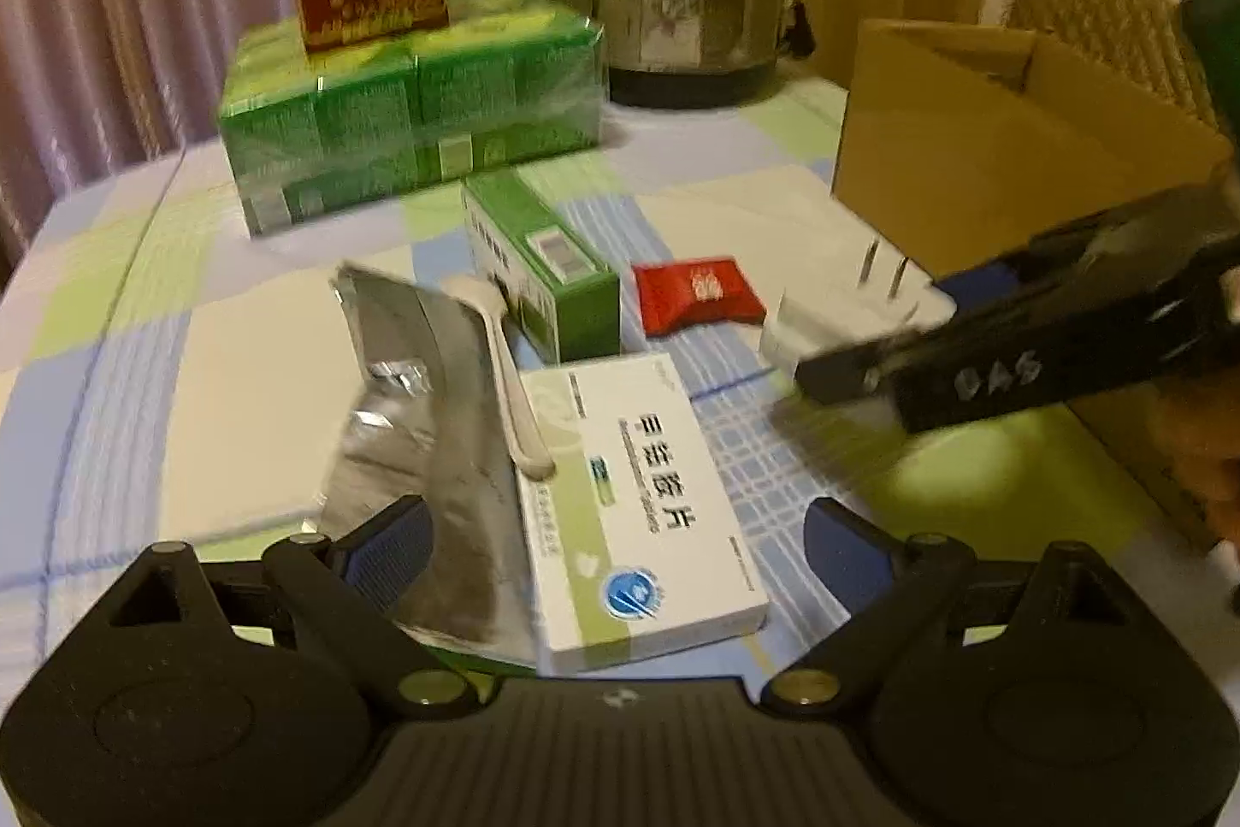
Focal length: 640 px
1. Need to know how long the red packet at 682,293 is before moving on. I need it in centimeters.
5.4 cm.
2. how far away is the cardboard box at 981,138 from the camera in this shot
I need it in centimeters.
26.5 cm.
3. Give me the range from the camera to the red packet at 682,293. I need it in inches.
11.6 in.
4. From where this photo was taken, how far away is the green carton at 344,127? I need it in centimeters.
33.9 cm.
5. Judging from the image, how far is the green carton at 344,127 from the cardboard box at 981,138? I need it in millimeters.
352 mm.
